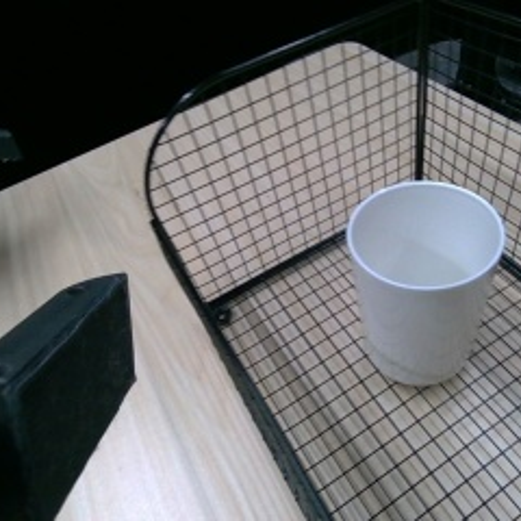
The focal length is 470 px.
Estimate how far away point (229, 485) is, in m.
0.270
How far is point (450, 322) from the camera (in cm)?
22.2
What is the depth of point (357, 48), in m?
0.581
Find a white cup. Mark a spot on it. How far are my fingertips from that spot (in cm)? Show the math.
Where the fingertips would meet: at (323, 287), depth ≈ 11.2 cm
White cup: at (426, 229), depth ≈ 26.5 cm
Forward = object depth − fingertip depth = 26.5 − 11.2 = 15.3 cm
Right of the fingertips ≈ 7.0 cm
Down from the fingertips ≈ -2.4 cm
Total distance = √(forward² + right² + down²) = √(15.3² + 7.0² + (-2.4)²) = 17.0 cm
